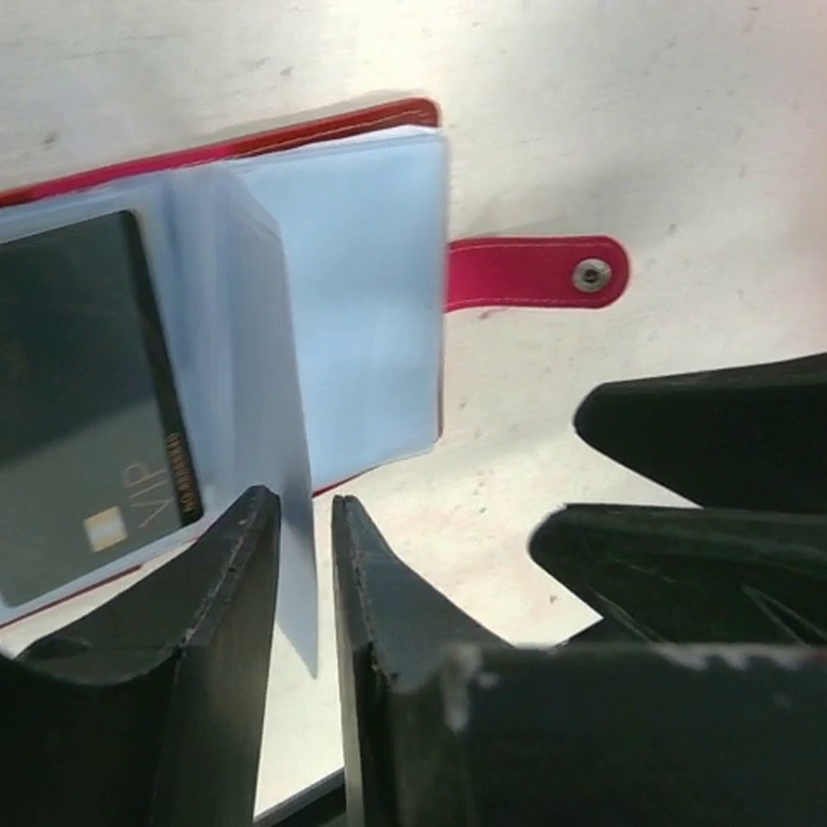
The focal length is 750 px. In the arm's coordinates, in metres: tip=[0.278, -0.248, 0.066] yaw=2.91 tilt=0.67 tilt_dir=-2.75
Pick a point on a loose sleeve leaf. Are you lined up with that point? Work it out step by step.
Loose sleeve leaf: pixel (283, 431)
Going straight down, the gripper lands at: (242, 447)
Offset right in the picture ≈ 0.004 m
Offset up in the picture ≈ 0.008 m
Picture right, in the arm's axes = (cos(yaw), sin(yaw)) = (cos(2.91), sin(2.91)) = (-0.973, 0.230)
Picture up, in the arm's axes = (-sin(yaw), cos(yaw)) = (-0.230, -0.973)
Move = offset right × picture right + offset up × picture up = 0.004 × (-0.973, 0.230) + 0.008 × (-0.230, -0.973) = (-0.006, -0.007) m
New position = tip + move = (0.278, -0.248) + (-0.006, -0.007) = (0.272, -0.255) m
Distance to move = √((-0.006)² + (-0.007)²) = 0.009 m
Lined up (within 0.02 m)? 0.009 < 0.02, so yes
